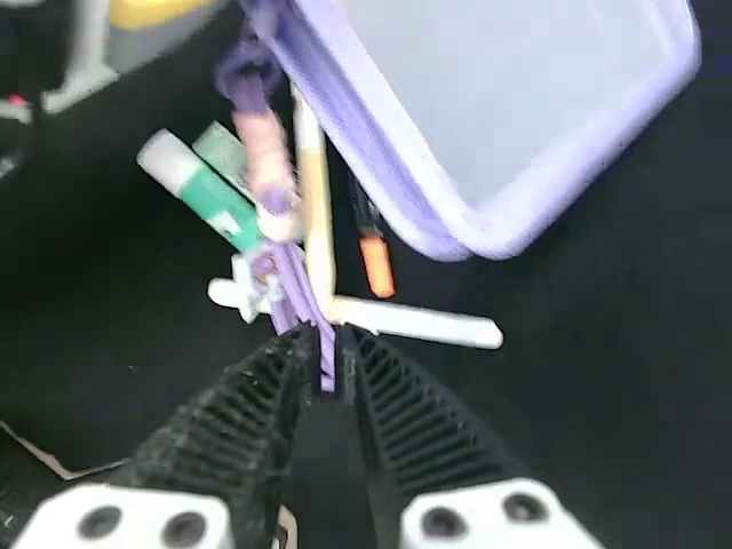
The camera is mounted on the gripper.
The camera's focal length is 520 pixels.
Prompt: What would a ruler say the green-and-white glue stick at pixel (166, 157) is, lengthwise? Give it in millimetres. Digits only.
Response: 64

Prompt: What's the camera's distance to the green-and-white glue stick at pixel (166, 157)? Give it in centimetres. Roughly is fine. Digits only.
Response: 23

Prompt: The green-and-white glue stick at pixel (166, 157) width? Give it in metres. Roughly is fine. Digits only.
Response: 0.02

